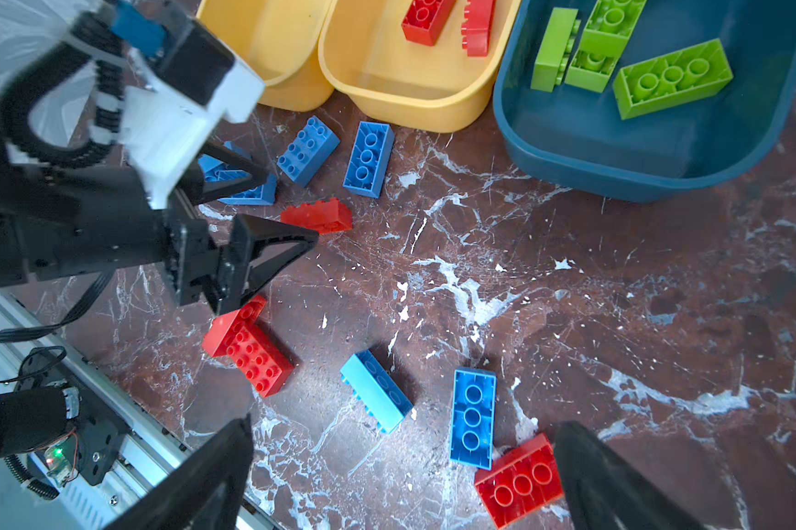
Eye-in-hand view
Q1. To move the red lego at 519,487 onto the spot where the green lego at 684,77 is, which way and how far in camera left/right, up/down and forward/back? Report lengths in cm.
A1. Right by 12.8 centimetres; up by 28.5 centimetres; forward by 0.8 centimetres.

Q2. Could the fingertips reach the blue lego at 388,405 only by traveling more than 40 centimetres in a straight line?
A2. Nope.

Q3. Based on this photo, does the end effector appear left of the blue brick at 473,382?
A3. Yep.

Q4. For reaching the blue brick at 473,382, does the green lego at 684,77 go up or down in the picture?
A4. Down.

